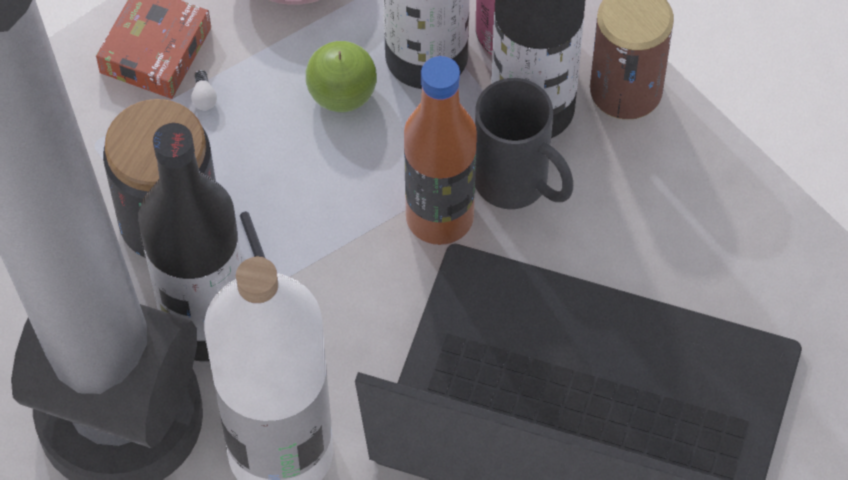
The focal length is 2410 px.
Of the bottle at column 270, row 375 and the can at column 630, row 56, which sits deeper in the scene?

the can

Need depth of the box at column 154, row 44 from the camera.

about 216 centimeters

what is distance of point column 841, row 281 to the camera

about 208 centimeters

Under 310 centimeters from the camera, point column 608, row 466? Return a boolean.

true

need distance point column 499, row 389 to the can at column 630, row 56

about 31 centimeters

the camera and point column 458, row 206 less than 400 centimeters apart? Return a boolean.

true

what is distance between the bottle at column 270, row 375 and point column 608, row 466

about 26 centimeters

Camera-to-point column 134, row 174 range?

about 198 centimeters

